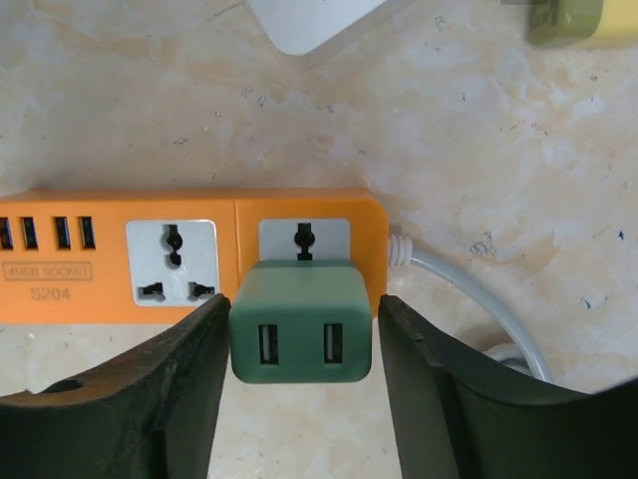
The image puts the surface at [165, 141] at a depth of 0.182 m.
The camera sees the surface at [402, 158] at a depth of 0.183 m.
The surface at [385, 197] appears at a camera distance of 0.187 m.
Along the camera's viewing axis, the surface at [186, 119] is 0.180 m out.
